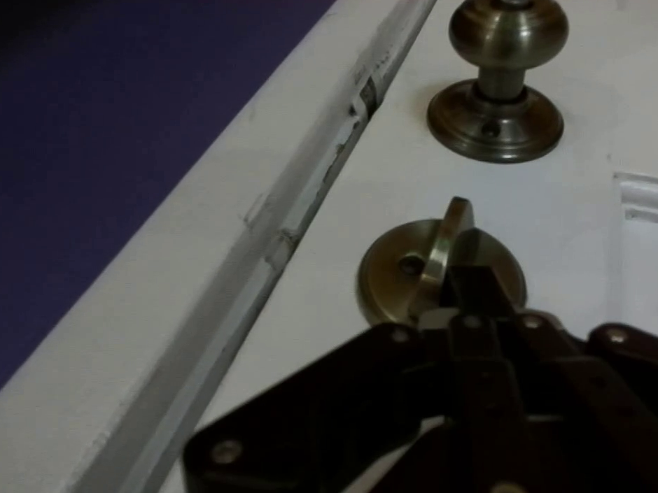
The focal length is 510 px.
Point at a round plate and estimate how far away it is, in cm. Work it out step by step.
Position in the image: (507, 132)
Opposite edges: (427, 114), (563, 131)
Size in pixels = sqrt((563 - 427)^2 + (131 - 114)^2) = 137 px
Actual size: about 6.8 cm
Distance from the camera = focal length * actual size / size in pixels = 510 * 6.8 / 137 = 25.3 cm
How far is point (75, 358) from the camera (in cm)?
15.2
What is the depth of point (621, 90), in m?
0.29
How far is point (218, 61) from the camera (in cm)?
30.2
